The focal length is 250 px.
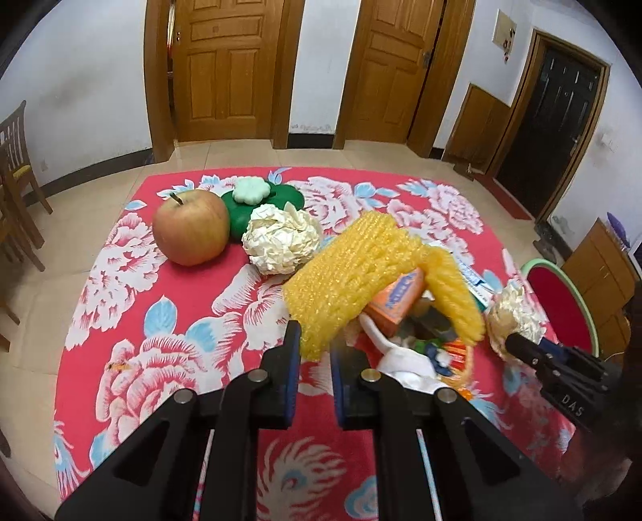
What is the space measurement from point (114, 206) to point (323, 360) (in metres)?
1.541

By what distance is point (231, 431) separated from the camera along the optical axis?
0.049 m

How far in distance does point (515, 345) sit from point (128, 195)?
5.630 feet

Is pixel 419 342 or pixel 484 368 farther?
pixel 484 368

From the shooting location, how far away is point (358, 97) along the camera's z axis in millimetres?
1661

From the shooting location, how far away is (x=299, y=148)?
66.55 inches

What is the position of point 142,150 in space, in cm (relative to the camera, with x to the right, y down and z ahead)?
(-123.7, -81.2, 127.2)

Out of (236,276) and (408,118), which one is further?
(408,118)

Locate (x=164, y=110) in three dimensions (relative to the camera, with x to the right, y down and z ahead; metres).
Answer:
(-1.080, -1.088, 1.231)

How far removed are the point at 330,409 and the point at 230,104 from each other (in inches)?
77.87

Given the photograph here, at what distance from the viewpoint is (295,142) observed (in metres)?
1.645

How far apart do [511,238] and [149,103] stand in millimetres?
2664

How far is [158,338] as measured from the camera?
0.158 meters

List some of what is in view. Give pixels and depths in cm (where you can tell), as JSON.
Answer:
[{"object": "red floral tablecloth", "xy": [169, 353], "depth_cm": 15.2}, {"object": "apple", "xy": [191, 229], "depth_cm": 17.4}, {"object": "orange box", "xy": [397, 297], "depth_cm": 15.4}, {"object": "yellow foam net", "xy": [353, 273]}, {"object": "green toy", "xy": [261, 200]}, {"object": "paper ball", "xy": [281, 237], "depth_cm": 18.5}]

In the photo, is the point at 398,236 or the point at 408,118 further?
the point at 408,118

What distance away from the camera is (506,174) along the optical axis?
2054 mm

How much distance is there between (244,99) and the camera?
146.8 cm

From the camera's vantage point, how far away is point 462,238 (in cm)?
30.0
